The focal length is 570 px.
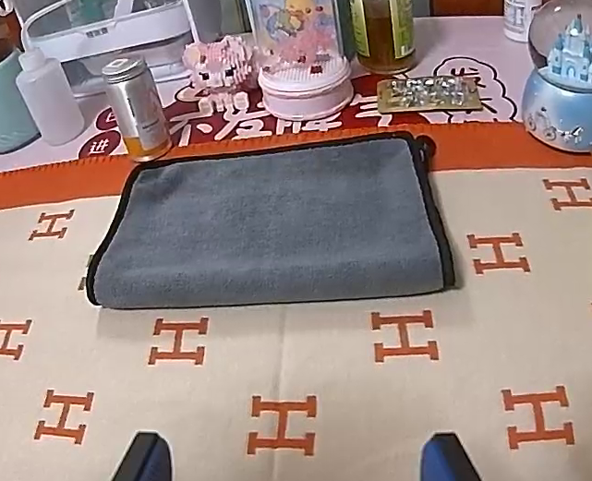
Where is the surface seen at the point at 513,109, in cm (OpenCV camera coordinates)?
(24.0, -15.0, 58.8)

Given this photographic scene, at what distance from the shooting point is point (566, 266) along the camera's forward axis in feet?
1.39

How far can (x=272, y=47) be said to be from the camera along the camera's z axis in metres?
0.61

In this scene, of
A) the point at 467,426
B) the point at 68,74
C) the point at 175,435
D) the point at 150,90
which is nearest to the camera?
the point at 467,426

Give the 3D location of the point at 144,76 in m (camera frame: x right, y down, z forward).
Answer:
(-0.158, -0.175, 0.565)

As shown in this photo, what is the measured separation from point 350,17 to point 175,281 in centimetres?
42.0

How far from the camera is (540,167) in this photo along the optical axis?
0.51 m

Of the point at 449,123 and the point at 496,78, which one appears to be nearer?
the point at 449,123

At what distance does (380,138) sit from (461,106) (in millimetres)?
130

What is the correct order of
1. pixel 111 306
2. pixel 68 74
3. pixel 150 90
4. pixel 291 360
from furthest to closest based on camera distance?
1. pixel 68 74
2. pixel 150 90
3. pixel 111 306
4. pixel 291 360

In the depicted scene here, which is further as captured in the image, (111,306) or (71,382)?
(111,306)

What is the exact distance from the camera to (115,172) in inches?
24.15

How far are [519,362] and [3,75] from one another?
0.67m

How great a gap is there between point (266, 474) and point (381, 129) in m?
0.38

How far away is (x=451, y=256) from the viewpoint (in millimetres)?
409

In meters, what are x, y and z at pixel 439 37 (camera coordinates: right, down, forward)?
(0.196, -0.284, 0.731)

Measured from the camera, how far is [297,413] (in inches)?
14.69

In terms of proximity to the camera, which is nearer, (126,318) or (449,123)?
(126,318)

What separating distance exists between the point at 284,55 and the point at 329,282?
30.3 centimetres

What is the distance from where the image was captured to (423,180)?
0.49m

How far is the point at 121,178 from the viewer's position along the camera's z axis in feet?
1.97

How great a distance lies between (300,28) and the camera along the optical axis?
606 millimetres
